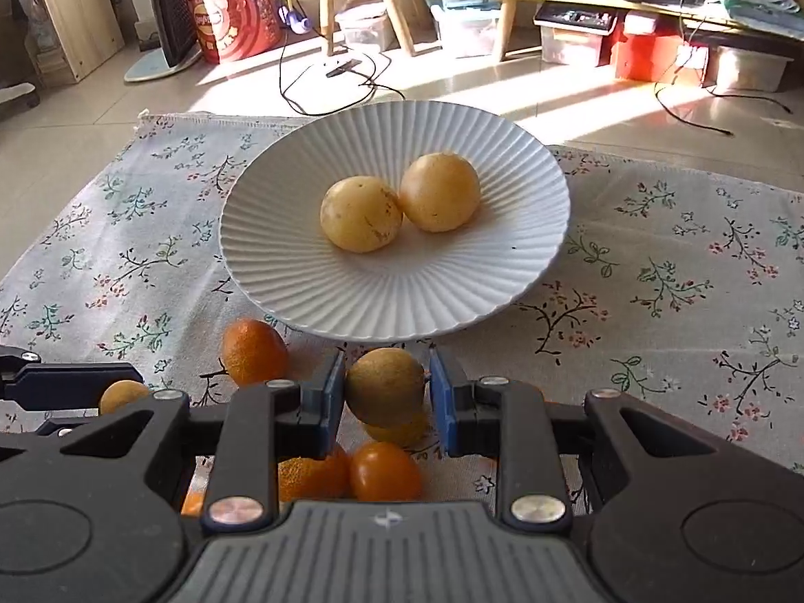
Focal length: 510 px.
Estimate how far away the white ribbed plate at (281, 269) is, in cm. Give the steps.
Physical span ≈ 20.3 cm
Edge pixels: (220, 242), (570, 202)
Apparent span = √((570 − 220)² + (242 − 202)²) = 352 px
Distance from the camera = focal length × physical span ÷ apparent span = 510 × 20.3 ÷ 352 = 29.4 cm
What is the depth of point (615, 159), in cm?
35.9
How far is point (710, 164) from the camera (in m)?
0.83
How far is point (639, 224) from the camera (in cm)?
31.1
